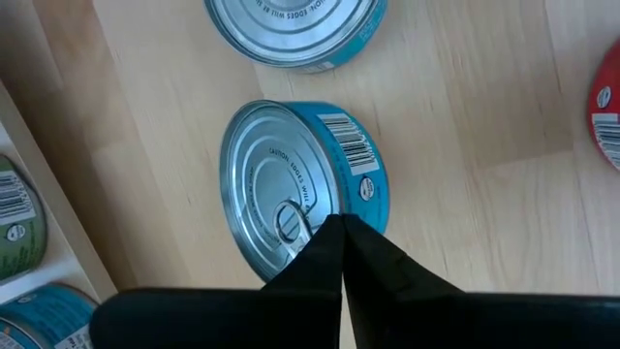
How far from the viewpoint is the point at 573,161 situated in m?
0.14

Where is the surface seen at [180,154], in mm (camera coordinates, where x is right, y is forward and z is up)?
(-85, 201, 15)

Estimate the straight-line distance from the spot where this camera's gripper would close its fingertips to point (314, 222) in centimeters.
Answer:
1.5

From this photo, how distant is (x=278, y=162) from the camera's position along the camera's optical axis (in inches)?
5.04

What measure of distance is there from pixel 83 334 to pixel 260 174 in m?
0.14

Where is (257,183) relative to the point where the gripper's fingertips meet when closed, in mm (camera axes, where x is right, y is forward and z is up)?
(-35, 29, 16)

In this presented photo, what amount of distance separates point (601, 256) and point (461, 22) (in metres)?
0.13

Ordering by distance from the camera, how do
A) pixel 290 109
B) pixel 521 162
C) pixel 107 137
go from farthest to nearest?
1. pixel 107 137
2. pixel 521 162
3. pixel 290 109

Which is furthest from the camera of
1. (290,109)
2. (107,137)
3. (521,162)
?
(107,137)

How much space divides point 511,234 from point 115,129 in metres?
0.25

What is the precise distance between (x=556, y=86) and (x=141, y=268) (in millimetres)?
273

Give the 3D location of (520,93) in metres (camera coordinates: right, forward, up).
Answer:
(0.097, 0.145, 0.039)

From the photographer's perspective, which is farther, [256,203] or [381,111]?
[381,111]

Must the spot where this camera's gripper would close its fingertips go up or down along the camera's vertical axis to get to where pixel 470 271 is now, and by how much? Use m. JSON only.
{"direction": "down", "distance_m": 0.032}

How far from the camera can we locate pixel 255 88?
0.590 feet

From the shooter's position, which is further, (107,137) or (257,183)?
(107,137)

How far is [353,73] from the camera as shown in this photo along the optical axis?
16.4cm

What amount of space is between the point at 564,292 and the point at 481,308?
0.553 ft

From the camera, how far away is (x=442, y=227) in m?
0.17

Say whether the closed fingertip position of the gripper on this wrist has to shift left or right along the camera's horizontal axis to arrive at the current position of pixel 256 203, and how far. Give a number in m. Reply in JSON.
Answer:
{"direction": "left", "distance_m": 0.035}

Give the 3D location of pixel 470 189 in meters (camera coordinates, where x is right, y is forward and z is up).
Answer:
(0.080, 0.159, -0.006)

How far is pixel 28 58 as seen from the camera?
0.721 ft

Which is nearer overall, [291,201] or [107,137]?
[291,201]

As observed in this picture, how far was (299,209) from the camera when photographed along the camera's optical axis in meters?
0.12

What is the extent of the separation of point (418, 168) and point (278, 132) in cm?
8.0

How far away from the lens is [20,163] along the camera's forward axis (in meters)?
0.18

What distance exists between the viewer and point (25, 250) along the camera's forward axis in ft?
0.57
